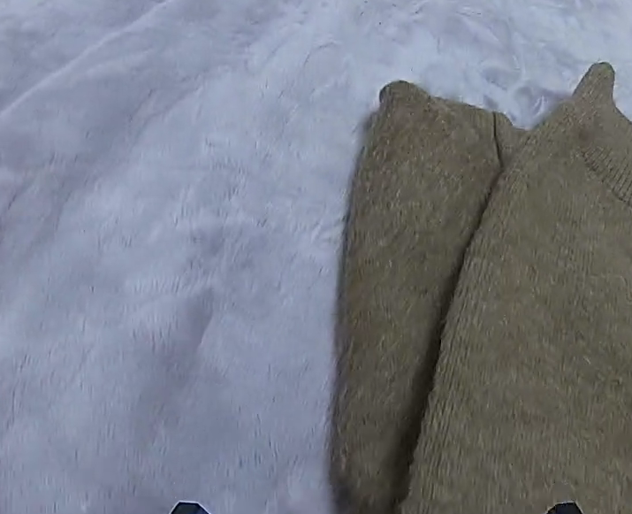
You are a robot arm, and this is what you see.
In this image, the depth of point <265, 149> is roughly 7.1 in.
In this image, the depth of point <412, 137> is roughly 7.1 in.
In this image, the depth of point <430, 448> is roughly 4.7 in.
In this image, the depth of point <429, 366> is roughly 5.4 in.
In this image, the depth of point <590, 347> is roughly 6.0 in.
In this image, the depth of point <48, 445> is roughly 4.4 in.
